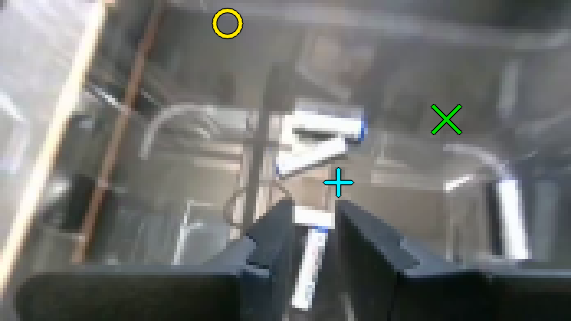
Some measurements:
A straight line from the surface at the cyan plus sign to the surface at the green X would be 0.08 m long.
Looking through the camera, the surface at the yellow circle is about 0.21 m away.
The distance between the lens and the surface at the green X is 0.18 m.
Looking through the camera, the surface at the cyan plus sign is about 0.18 m away.
